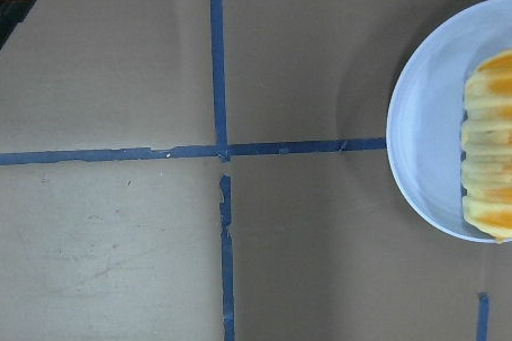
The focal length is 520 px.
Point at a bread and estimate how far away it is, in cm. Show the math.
Position in the image: (509, 142)
Endpoints: (507, 50), (507, 239)
Span in the image = 239 - 50 = 189 px
Physical span ~ 14.9 cm
Depth = focal length * physical span / span in the image = 520 * 14.9 / 189 = 41.0 cm
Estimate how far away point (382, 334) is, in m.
0.491
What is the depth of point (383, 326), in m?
0.490
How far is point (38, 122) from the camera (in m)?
0.445
